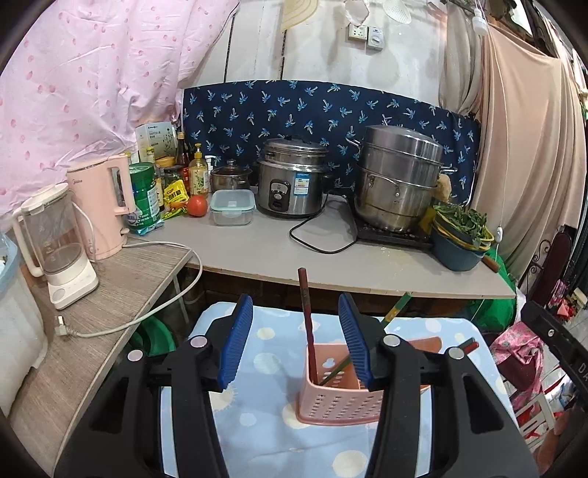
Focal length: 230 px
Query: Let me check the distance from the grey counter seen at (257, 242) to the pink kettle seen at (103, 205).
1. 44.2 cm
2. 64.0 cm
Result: 1
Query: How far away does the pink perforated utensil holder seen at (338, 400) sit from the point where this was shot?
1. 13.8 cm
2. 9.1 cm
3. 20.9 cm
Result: 3
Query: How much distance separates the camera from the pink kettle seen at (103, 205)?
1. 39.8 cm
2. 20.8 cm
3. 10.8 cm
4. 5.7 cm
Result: 1
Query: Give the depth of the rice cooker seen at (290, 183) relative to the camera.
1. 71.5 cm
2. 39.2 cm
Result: 1
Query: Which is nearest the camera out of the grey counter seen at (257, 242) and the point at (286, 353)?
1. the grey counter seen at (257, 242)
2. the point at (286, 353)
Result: 2
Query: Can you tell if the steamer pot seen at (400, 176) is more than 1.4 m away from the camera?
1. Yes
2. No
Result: 2
